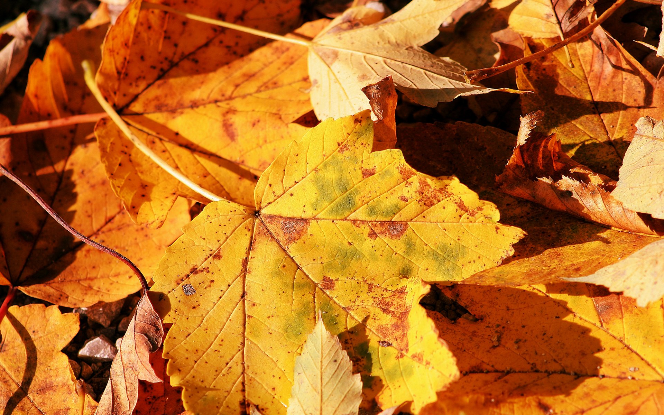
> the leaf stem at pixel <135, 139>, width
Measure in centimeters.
Somewhere near 0.2 cm.
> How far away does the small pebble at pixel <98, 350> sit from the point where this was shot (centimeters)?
Estimated at 19.5 cm.
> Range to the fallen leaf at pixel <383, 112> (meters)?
Approximately 0.169 m.
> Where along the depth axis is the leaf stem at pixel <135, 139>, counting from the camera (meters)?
0.189 m or so.
